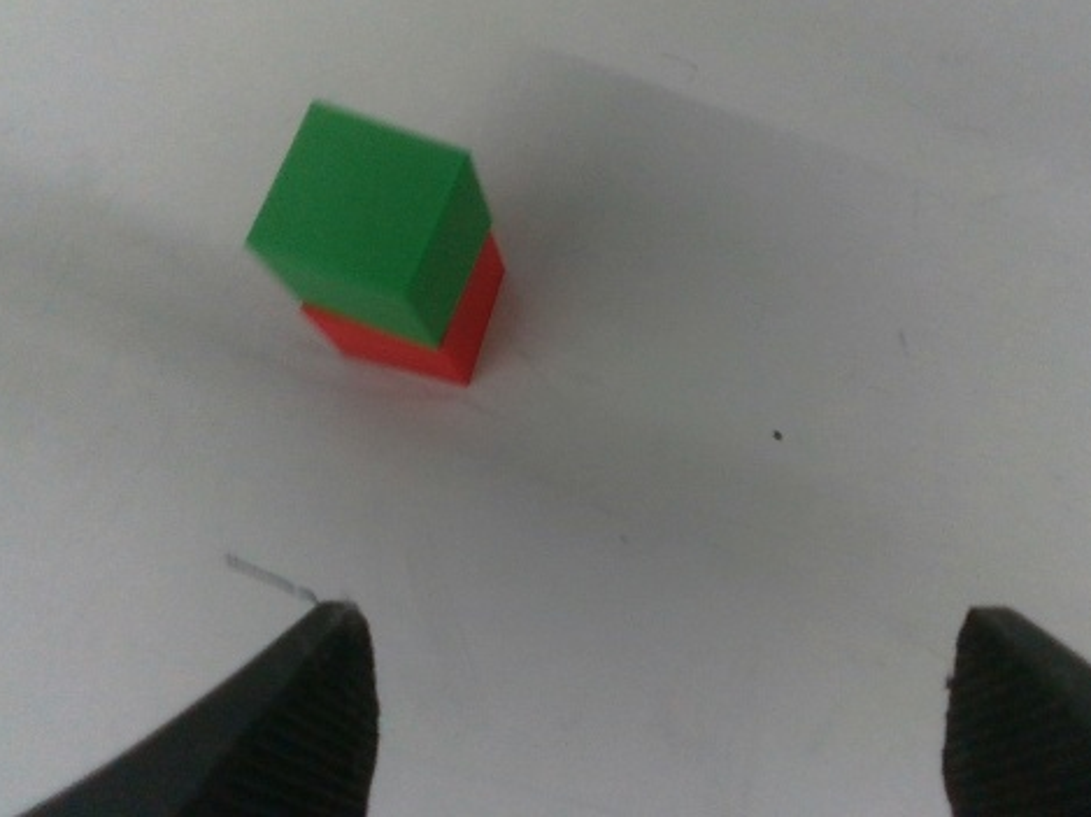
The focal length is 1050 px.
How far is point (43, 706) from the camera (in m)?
0.364
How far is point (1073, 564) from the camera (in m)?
0.369
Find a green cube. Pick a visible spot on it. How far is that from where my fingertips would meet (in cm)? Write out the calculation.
Where the fingertips would meet: at (654, 687), depth ≈ 11.9 cm
Green cube: at (375, 219), depth ≈ 30.0 cm
Forward = object depth - fingertip depth = 30.0 - 11.9 = 18.1 cm
Right of the fingertips ≈ -6.8 cm
Down from the fingertips ≈ -8.4 cm
Distance = sqrt(forward^2 + right^2 + down^2) = sqrt(18.1^2 + (-6.8)^2 + (-8.4)^2) = 21.1 cm
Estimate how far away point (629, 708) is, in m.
0.359
